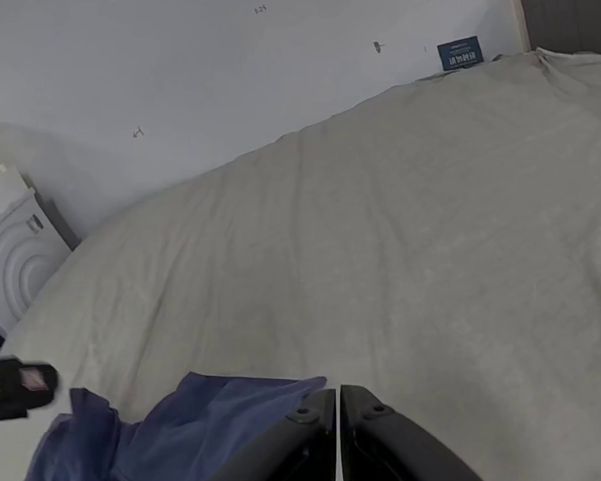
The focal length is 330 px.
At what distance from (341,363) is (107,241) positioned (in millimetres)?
1013

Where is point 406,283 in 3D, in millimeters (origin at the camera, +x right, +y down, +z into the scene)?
(114, 47, 345)

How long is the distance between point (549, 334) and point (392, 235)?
0.236 meters

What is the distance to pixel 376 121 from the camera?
0.821 meters

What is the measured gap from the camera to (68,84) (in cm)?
109.4

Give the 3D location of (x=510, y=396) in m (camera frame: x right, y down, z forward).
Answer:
(0.158, 0.121, 0.201)

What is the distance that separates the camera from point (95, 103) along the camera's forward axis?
45.21 inches

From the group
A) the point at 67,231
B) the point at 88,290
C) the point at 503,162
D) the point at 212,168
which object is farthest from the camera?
the point at 67,231

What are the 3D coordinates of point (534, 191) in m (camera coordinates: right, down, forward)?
(0.306, -0.067, 0.362)

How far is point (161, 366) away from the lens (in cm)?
40.5

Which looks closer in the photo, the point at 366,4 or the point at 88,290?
the point at 88,290

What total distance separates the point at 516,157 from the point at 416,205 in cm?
19.0

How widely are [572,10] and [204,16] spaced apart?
3.974ft

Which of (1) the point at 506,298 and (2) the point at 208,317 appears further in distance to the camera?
(2) the point at 208,317

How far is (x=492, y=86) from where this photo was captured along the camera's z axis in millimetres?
718

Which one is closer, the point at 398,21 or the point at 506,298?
the point at 506,298

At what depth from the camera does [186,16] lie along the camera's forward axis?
0.997 m

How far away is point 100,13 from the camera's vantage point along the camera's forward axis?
0.956 meters

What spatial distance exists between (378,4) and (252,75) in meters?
0.525

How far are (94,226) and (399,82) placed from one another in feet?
4.969

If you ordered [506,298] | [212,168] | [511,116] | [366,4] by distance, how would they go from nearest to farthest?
[506,298] < [511,116] < [366,4] < [212,168]

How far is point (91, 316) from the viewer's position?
2.015 ft

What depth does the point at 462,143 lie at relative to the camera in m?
0.537
